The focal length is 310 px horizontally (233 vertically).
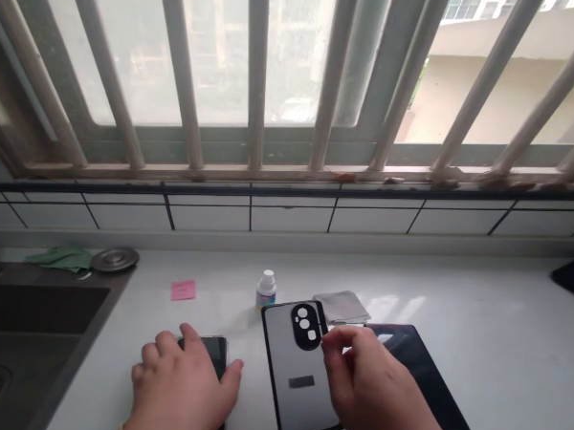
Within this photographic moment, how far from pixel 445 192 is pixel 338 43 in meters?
0.346

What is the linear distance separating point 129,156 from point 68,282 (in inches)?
12.81

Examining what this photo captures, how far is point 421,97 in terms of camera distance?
2739 mm

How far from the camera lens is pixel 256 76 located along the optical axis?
0.416m

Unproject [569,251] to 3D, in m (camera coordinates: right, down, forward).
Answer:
(0.509, 0.091, 0.649)

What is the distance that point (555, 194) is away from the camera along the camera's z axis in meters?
0.586

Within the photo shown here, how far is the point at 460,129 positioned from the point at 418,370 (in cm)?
45.3

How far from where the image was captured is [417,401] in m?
0.282

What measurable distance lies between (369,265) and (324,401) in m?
0.338

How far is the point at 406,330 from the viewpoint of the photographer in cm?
46.7

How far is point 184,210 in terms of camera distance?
0.565 meters

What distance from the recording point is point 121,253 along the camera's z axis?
0.550 metres

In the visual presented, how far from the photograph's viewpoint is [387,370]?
0.288m

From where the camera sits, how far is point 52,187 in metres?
0.485

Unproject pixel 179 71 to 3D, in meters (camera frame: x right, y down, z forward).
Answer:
(-0.147, -0.257, 0.403)

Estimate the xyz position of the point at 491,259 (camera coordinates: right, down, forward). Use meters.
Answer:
(0.377, 0.113, 0.642)
